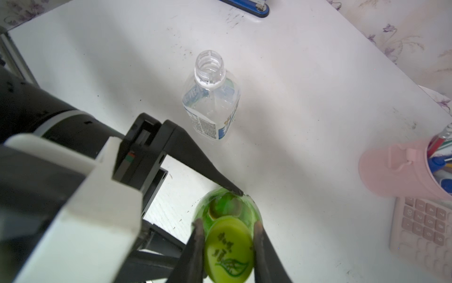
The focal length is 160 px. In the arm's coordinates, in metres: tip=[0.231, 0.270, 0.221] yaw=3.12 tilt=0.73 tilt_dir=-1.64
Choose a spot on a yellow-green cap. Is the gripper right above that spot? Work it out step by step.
Yellow-green cap: at (228, 249)
Going straight down, the gripper lands at: (228, 231)
Offset right in the picture ≈ -0.001 m
Offset up in the picture ≈ -0.006 m
Picture right, in the arm's axes = (cos(yaw), sin(yaw)) = (cos(3.12), sin(3.12)) = (-1.000, 0.022)
Picture up, in the arm's axes = (-sin(yaw), cos(yaw)) = (-0.022, -1.000)
Move = offset right * picture right + offset up * picture up = -0.001 * (-1.000, 0.022) + (-0.006) * (-0.022, -1.000) = (0.001, 0.006) m
New position = tip + move = (0.231, 0.270) + (0.001, 0.006) = (0.232, 0.276) m
Distance to move = sqrt(0.001^2 + 0.006^2) = 0.006 m
Lined up (within 0.02 m)? 0.006 < 0.02, so yes
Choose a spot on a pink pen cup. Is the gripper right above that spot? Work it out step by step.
Pink pen cup: at (394, 171)
Going straight down, the gripper lands at: (228, 231)
Offset right in the picture ≈ 0.294 m
Offset up in the picture ≈ 0.051 m
Picture right, in the arm's axes = (cos(yaw), sin(yaw)) = (cos(3.12), sin(3.12)) = (-1.000, 0.022)
Picture up, in the arm's axes = (-sin(yaw), cos(yaw)) = (-0.022, -1.000)
Move = offset right * picture right + offset up * picture up = 0.294 * (-1.000, 0.022) + 0.051 * (-0.022, -1.000) = (-0.295, -0.045) m
New position = tip + move = (0.231, 0.270) + (-0.295, -0.045) = (-0.064, 0.225) m
Distance to move = sqrt((-0.295)^2 + (-0.045)^2) = 0.298 m
Lined up (within 0.02 m)? 0.298 >= 0.02, so no
